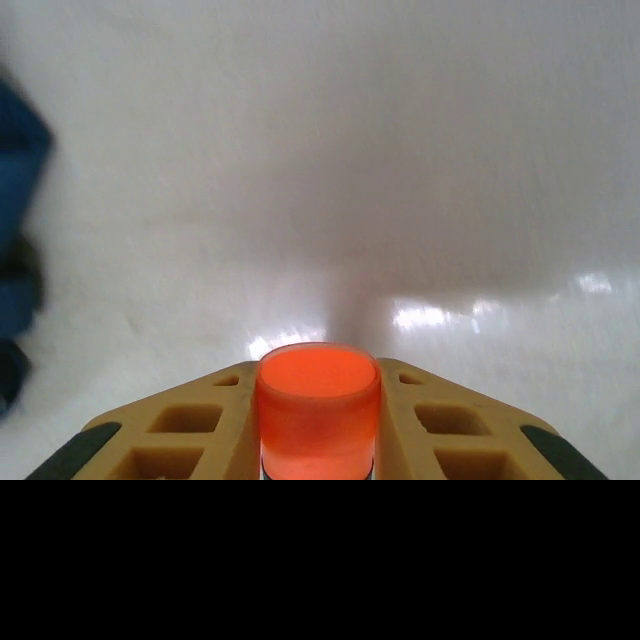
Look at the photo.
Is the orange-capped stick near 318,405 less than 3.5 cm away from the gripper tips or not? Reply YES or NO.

YES

